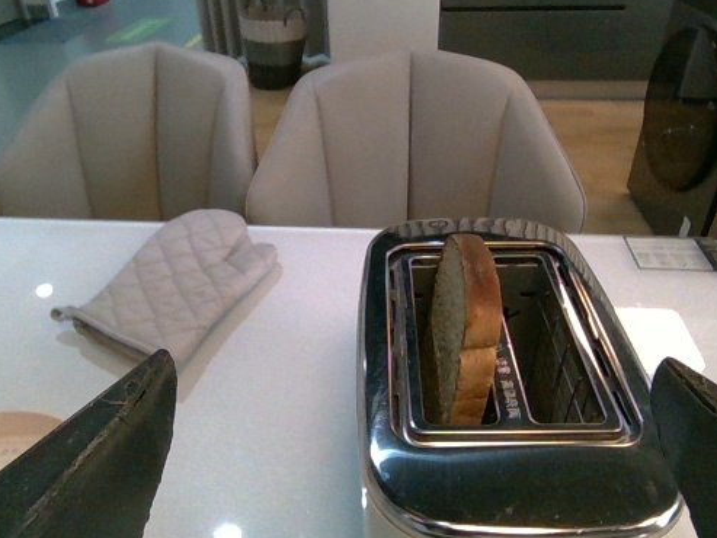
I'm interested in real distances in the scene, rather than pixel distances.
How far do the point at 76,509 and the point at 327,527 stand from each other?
409 mm

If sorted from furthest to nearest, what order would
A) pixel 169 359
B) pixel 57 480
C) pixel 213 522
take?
1. pixel 213 522
2. pixel 169 359
3. pixel 57 480

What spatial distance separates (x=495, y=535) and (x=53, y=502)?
0.696 ft

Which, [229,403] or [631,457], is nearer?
[631,457]

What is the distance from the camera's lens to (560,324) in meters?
0.365

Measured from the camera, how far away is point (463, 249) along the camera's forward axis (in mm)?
329

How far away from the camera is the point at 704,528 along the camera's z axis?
87 mm

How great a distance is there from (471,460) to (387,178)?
69.0 centimetres

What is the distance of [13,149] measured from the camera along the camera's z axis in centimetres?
93.4

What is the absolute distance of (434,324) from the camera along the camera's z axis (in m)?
0.385

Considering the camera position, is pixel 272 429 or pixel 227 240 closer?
pixel 272 429

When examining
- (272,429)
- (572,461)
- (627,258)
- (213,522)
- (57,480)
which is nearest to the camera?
(57,480)

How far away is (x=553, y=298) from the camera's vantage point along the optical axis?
378mm

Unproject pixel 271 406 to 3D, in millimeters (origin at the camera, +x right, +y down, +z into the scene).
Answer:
(-80, 127, 542)

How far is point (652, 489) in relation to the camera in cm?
25.1

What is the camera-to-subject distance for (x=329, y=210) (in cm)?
91.4

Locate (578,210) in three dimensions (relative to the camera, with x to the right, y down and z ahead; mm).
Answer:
(310, -83, 809)

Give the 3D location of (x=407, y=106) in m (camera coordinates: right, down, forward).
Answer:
(0.077, -0.251, 0.885)

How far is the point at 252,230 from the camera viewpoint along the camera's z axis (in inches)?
31.65

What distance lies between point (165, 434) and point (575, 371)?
289mm

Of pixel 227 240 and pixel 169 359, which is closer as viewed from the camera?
pixel 169 359

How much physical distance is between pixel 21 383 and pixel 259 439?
0.830 feet

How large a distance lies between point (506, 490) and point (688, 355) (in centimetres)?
42.8
